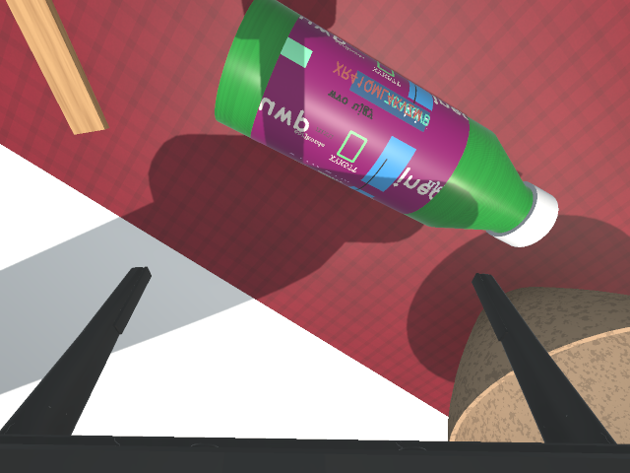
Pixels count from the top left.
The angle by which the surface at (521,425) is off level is 58 deg.
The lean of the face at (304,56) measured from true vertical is 57 deg.
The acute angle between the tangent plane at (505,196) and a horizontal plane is 27 deg.
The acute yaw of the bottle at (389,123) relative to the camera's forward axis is 64 deg.
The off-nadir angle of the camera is 29 deg.
